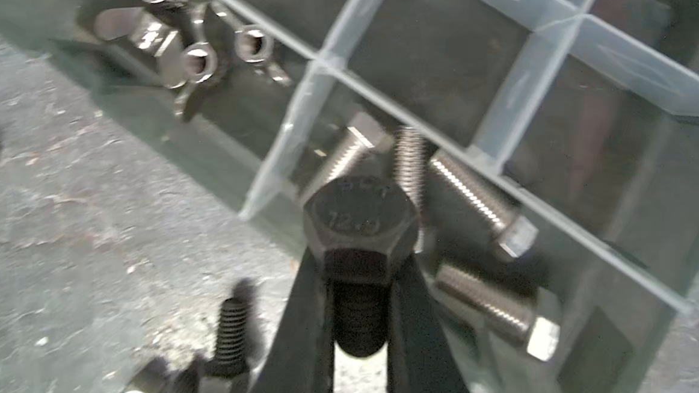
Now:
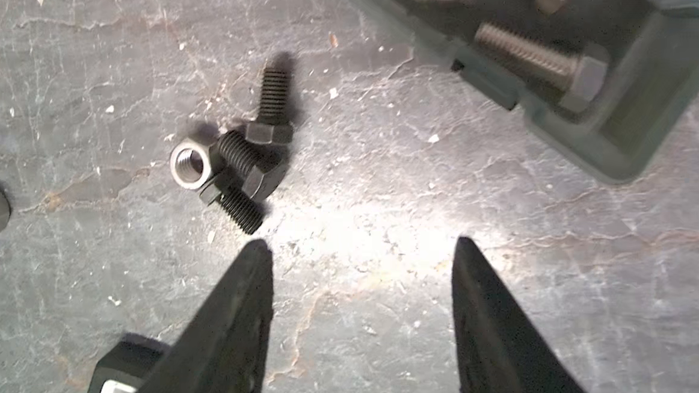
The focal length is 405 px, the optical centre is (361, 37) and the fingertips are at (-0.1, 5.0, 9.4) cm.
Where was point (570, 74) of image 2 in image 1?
[526, 327]
